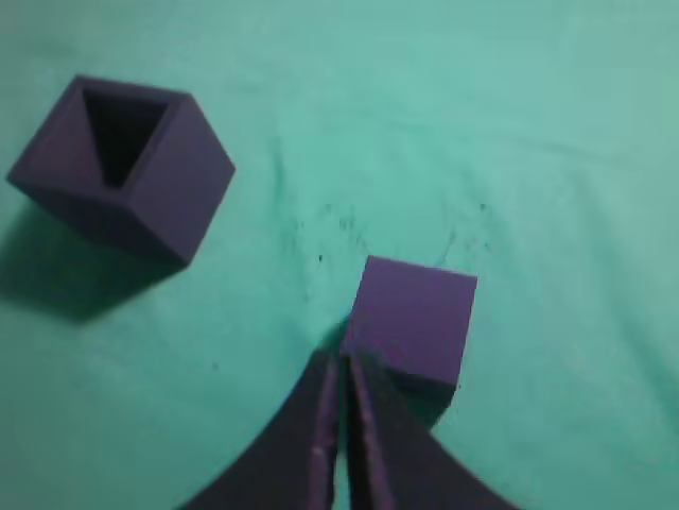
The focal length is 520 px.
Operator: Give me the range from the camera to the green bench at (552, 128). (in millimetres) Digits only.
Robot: 346
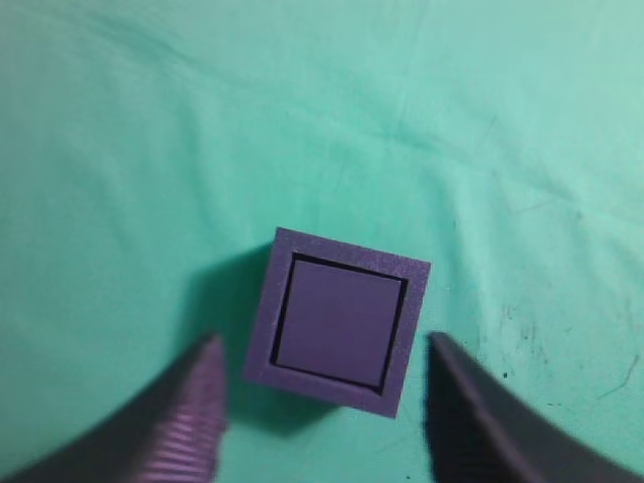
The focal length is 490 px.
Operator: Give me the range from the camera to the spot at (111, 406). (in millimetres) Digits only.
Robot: 332
